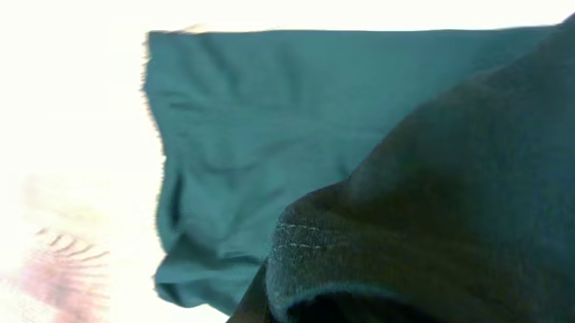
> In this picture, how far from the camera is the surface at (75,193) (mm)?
409 millimetres
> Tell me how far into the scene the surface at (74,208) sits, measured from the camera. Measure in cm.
41 centimetres
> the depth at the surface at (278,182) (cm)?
29 centimetres
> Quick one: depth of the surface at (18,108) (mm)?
436 millimetres
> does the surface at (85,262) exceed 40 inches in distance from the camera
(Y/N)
N
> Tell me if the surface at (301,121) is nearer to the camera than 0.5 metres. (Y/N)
Y
